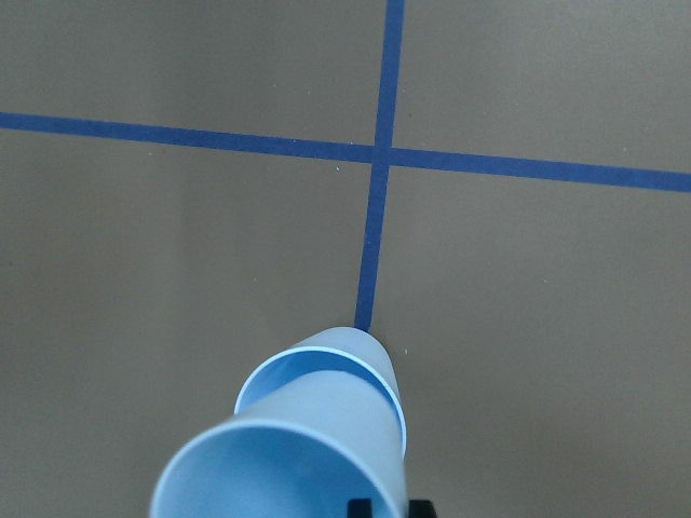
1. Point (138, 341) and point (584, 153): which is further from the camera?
point (138, 341)
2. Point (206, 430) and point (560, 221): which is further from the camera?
point (206, 430)
